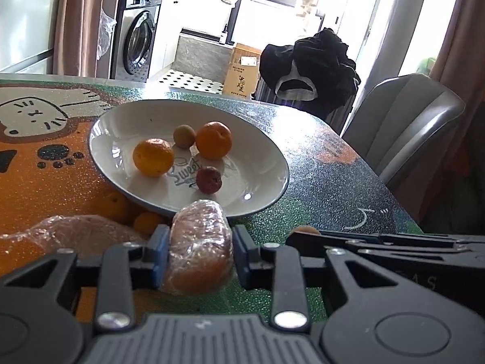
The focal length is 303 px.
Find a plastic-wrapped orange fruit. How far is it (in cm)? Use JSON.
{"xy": [200, 247], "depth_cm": 12.7}
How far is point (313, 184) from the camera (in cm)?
36.3
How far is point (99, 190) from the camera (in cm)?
27.5
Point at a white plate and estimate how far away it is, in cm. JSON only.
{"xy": [258, 149], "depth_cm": 34.5}
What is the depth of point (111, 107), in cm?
42.0
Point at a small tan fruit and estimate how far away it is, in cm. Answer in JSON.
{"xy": [183, 136], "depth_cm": 34.4}
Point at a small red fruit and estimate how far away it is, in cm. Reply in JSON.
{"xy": [208, 179], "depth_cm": 28.5}
